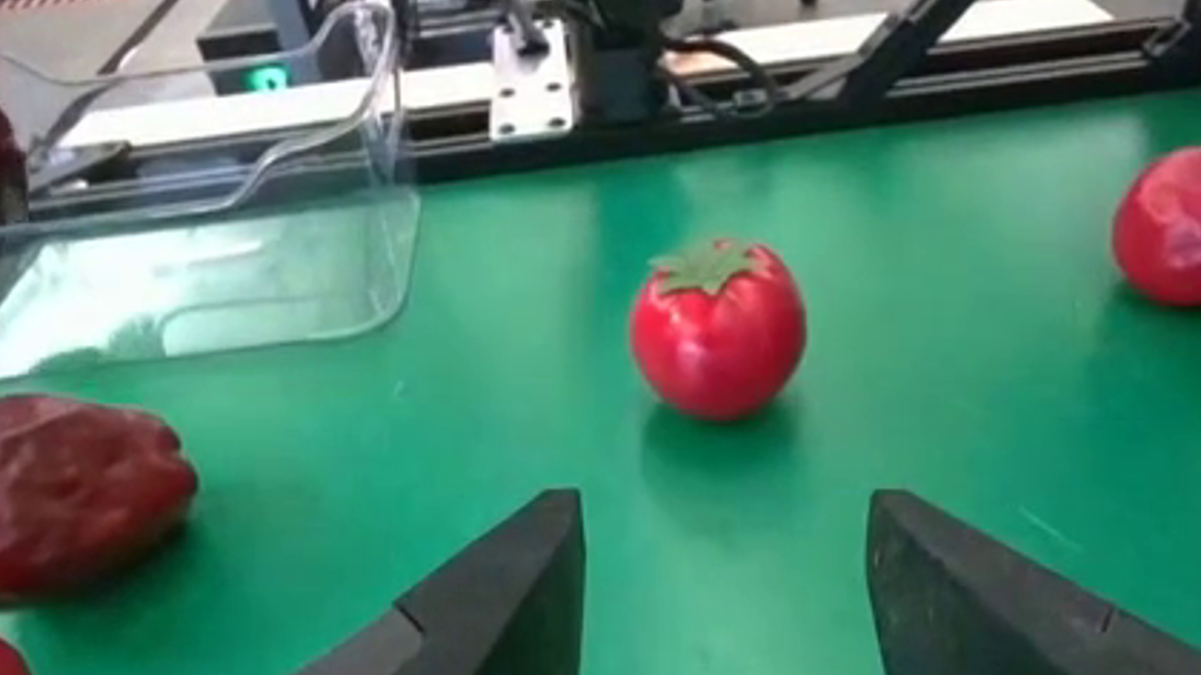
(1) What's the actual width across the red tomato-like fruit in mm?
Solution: Close to 66 millimeters.
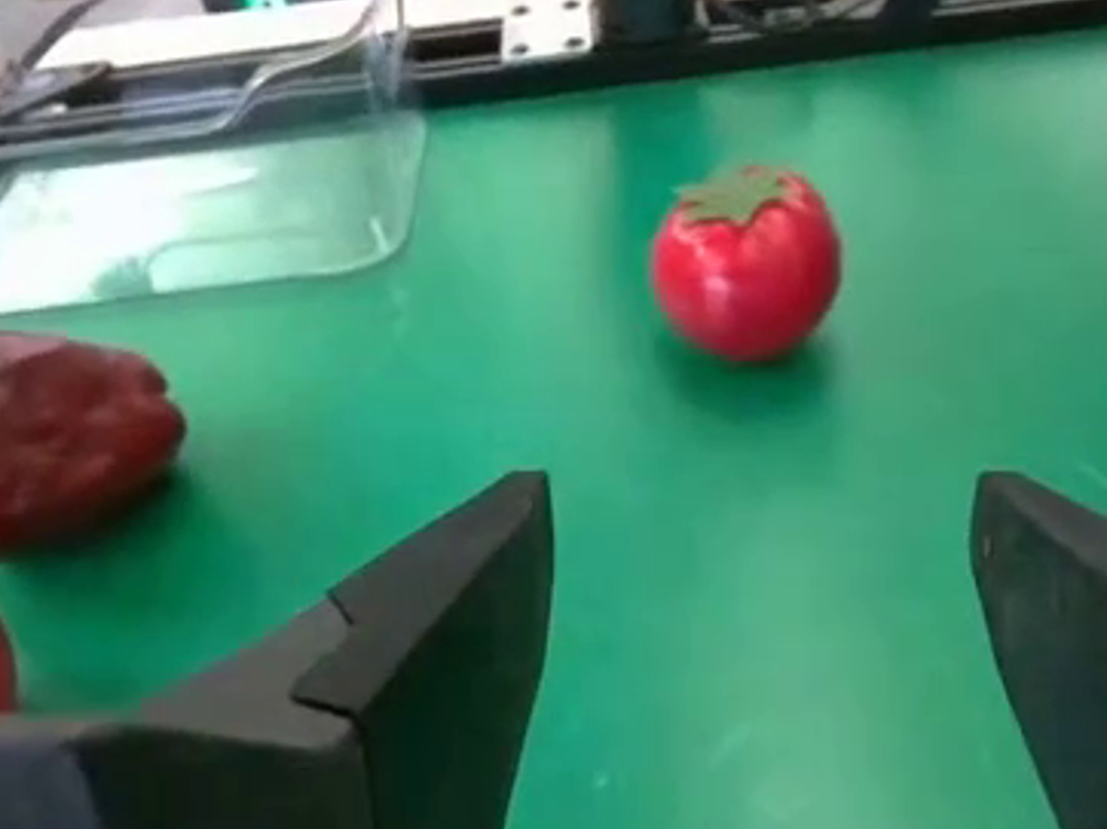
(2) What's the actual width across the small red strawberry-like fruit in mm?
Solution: Close to 65 millimeters.
